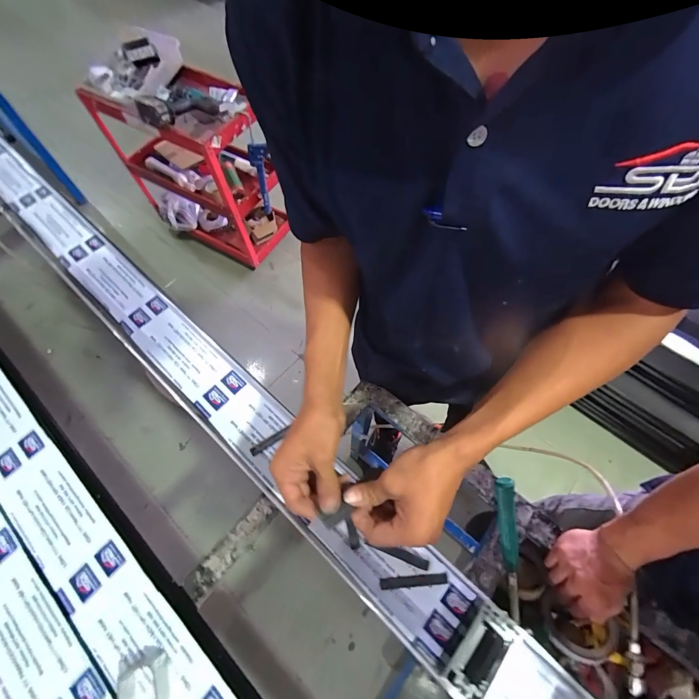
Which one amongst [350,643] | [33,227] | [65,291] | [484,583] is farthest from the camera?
[65,291]

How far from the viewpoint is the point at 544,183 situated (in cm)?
21.7

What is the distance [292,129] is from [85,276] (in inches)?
26.09

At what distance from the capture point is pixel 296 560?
3.975 feet

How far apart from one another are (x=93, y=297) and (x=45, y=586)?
1.626ft

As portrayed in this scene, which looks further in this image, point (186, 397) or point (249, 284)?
point (249, 284)

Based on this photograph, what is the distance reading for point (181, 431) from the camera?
4.717 ft

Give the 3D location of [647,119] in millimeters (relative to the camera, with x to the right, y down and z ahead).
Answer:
(160, -123, 182)

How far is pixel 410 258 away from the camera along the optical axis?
1.039ft

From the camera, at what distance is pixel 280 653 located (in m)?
1.065

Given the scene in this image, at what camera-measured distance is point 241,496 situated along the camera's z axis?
1334 mm

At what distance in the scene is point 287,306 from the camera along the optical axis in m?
1.694

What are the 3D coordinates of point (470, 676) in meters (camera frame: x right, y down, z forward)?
(0.153, 0.414, 0.429)

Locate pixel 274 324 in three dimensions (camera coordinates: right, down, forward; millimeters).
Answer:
(-367, -120, 1654)

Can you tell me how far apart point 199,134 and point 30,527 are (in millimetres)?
1230

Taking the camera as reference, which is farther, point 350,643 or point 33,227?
point 350,643

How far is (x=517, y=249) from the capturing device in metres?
0.257

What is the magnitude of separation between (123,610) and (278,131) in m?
0.630

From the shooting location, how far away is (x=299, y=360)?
1.531 metres

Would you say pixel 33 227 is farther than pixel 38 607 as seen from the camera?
Yes

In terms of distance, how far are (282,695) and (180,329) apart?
1127mm

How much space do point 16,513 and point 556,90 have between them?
2.651ft

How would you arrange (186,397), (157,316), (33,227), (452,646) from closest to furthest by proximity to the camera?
(452,646) → (186,397) → (157,316) → (33,227)
